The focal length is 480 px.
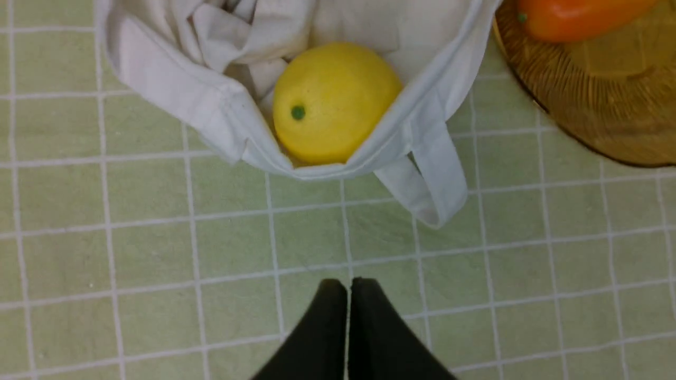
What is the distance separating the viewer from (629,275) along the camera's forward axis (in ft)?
1.153

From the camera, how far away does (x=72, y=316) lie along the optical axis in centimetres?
28.0

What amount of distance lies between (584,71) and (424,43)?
0.159 m

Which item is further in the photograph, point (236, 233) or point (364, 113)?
point (236, 233)

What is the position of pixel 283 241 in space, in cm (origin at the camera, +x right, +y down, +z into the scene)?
(-3.6, 2.9, 30.5)

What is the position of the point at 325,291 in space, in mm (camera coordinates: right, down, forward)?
(-3, 21, 106)

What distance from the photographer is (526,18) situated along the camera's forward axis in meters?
0.314

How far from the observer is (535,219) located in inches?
13.36

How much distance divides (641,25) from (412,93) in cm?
25.3

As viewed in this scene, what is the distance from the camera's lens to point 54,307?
278mm

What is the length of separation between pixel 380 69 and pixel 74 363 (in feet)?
0.790

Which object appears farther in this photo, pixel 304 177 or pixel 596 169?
pixel 596 169

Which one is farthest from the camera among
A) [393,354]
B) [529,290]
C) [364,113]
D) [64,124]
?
[529,290]

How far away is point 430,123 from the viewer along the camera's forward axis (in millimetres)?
253

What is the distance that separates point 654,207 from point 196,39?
1.116 feet

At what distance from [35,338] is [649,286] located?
0.412m

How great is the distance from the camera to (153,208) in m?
0.292

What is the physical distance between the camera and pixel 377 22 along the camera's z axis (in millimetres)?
272

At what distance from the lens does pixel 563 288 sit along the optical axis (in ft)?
1.118

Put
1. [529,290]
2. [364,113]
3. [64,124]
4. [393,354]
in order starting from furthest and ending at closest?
[529,290] > [64,124] > [364,113] > [393,354]

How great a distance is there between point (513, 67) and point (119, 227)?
27.9 cm

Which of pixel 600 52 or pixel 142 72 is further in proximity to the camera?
pixel 600 52

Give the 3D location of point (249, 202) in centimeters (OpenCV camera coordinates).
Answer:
(-5.8, 0.4, 30.3)
